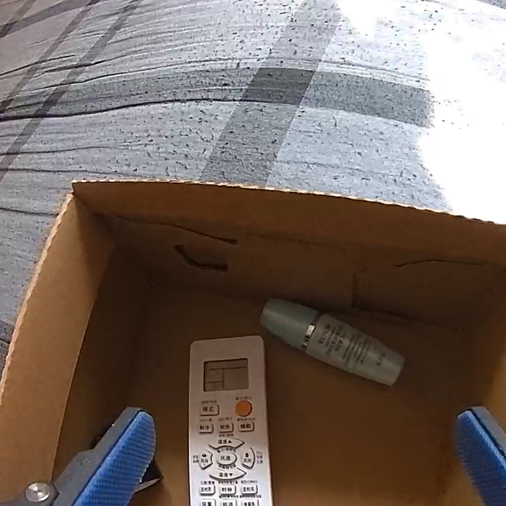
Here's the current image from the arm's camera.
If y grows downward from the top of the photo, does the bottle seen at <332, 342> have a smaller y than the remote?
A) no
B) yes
B)
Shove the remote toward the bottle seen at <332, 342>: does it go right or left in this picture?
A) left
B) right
B)
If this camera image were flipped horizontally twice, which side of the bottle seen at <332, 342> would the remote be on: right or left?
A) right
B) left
B)
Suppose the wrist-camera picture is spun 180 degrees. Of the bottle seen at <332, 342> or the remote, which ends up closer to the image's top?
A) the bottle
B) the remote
B)
